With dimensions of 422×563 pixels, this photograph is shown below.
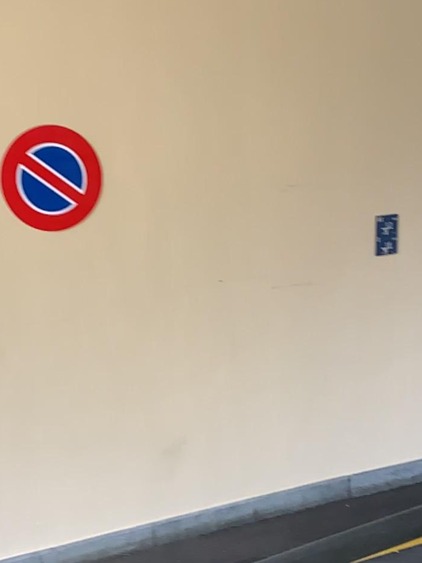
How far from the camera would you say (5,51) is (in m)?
4.42

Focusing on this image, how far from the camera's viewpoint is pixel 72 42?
4.55 m

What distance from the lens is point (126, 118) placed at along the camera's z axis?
4.73m

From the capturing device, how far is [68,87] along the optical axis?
458 centimetres

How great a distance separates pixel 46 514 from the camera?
4.89 metres

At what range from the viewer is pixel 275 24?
16.3 feet

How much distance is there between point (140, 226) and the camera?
4.85 meters
